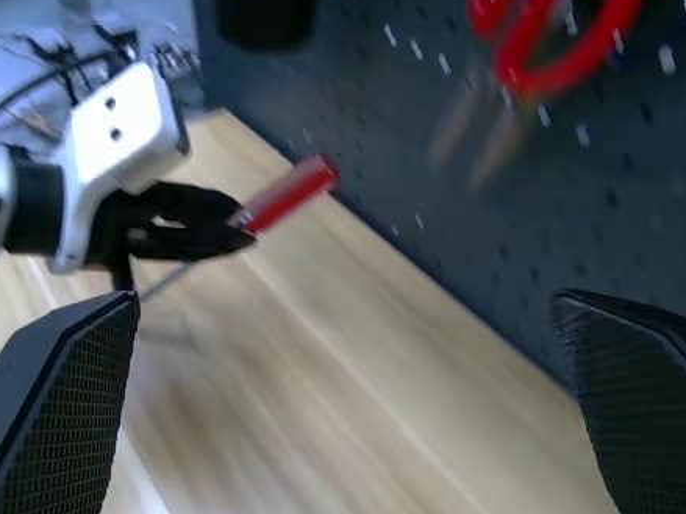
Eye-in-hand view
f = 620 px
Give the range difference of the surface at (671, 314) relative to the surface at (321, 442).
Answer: Estimated -27.6 cm.
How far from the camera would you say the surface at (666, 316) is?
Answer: Estimated at 8.5 cm.
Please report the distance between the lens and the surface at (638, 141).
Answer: Its depth is about 29.3 cm.
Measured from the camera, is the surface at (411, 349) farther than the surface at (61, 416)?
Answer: Yes.
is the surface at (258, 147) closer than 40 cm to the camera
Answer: No.
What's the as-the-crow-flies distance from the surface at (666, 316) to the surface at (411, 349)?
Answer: About 33.6 cm.
